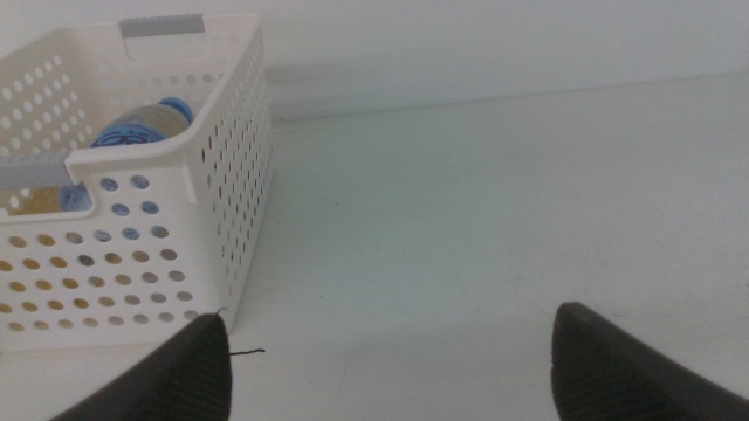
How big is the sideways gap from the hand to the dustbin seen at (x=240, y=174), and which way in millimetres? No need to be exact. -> About 95 mm left, I think.
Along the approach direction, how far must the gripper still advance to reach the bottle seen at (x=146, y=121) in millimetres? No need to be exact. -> Looks like 270 mm.
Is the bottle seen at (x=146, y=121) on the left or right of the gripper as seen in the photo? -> From what I can see, left.
